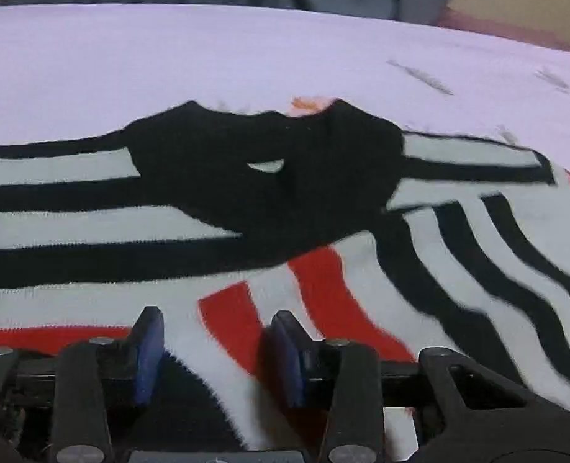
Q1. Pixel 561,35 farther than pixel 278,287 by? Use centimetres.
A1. 145.2

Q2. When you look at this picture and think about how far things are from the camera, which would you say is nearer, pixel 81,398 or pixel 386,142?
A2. pixel 81,398

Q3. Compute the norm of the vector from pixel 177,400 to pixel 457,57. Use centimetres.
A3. 39.9

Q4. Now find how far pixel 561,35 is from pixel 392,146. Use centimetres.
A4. 196.1

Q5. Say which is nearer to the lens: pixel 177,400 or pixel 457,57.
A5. pixel 177,400

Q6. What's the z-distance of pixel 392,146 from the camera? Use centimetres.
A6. 25.3

